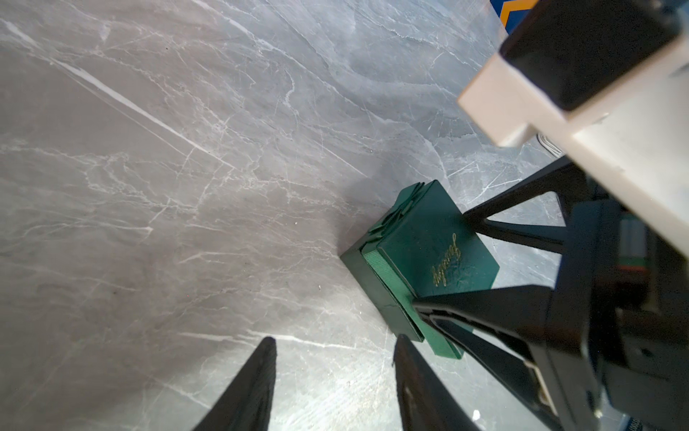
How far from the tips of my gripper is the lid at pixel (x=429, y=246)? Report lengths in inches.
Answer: 3.9 in
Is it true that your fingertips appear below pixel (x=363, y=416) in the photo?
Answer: no
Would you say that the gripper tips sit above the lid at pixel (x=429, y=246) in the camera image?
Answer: no
